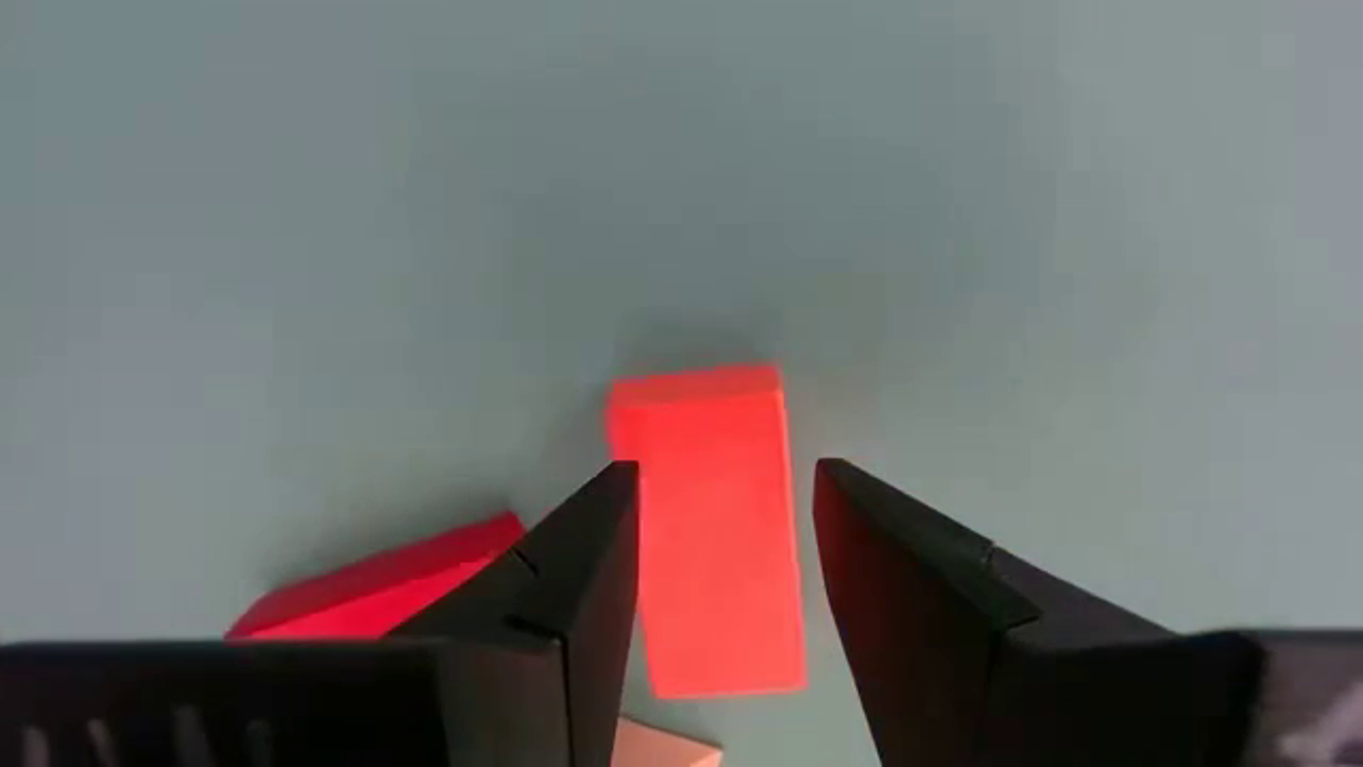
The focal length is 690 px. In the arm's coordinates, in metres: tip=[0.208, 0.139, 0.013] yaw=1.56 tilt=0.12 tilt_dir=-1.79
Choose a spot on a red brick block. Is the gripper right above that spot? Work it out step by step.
Red brick block: pixel (703, 525)
Spot straight below the gripper: (743, 469)
Error right in the picture ≈ -0.006 m
Error up in the picture ≈ -0.011 m
Picture right, in the arm's axes = (cos(yaw), sin(yaw)) = (cos(1.56), sin(1.56)) = (0.011, 1.000)
Picture up, in the arm's axes = (-sin(yaw), cos(yaw)) = (-1.000, 0.011)
Move = error right × picture right + error up × picture up = -0.006 × (0.011, 1.000) + (-0.011) × (-1.000, 0.011) = (0.011, -0.006) m
New position = tip + move = (0.208, 0.139) + (0.011, -0.006) = (0.219, 0.133) m
Distance to move = √(0.011² + (-0.006)²) = 0.013 m
Lined up (within 0.02 m)? 0.013 < 0.02, so yes
